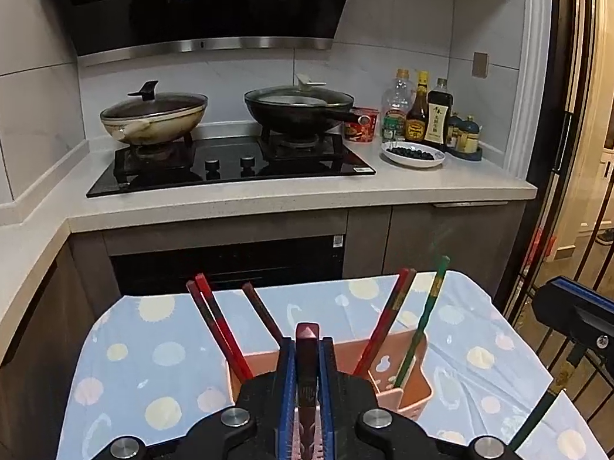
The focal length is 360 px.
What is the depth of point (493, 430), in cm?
37.4
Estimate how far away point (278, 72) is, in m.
1.19
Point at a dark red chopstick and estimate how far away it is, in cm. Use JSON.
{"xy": [199, 278], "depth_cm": 26.8}
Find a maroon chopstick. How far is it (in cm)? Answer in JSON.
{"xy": [248, 289], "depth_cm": 28.0}
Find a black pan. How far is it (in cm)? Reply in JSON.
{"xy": [300, 112], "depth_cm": 91.5}
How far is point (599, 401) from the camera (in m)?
0.80
